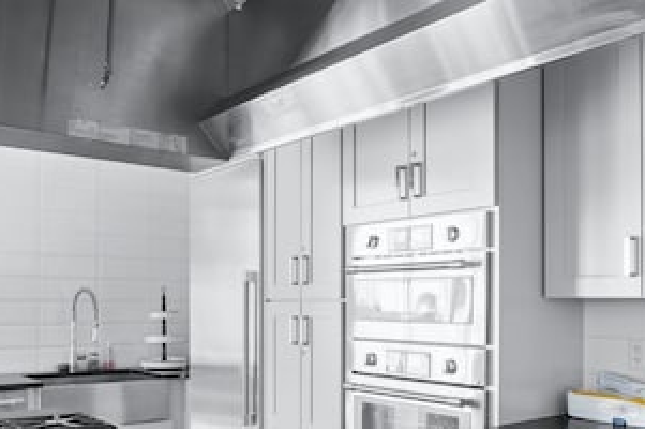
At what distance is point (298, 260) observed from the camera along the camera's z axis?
320 centimetres

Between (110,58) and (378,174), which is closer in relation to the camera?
(110,58)

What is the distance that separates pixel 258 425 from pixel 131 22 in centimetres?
227

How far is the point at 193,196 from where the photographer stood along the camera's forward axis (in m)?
3.76

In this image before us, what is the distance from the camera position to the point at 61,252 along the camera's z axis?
4238 millimetres

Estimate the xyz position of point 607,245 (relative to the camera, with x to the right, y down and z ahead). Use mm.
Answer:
(977, 115, 2527)

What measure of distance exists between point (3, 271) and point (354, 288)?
7.23 feet

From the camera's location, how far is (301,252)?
3.21 metres

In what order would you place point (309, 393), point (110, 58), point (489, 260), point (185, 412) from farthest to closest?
point (185, 412)
point (309, 393)
point (489, 260)
point (110, 58)

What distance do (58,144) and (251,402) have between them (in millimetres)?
2019

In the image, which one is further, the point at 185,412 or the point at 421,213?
the point at 185,412

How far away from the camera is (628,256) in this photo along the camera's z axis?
2451 mm

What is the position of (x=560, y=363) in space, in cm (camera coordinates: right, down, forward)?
(88, 56, 268)

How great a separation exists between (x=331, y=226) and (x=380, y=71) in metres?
1.82

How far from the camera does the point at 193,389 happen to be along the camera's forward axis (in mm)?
3622

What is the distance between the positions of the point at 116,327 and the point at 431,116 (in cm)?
258

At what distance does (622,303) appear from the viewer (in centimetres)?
273

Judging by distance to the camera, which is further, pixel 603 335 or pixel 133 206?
pixel 133 206

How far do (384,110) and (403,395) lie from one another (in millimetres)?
1565

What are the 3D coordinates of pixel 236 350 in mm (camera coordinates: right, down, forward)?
(-409, 649, 3369)

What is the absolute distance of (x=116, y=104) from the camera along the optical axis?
1521mm

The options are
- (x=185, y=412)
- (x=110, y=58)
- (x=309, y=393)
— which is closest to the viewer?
(x=110, y=58)

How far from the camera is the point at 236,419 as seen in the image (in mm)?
3346
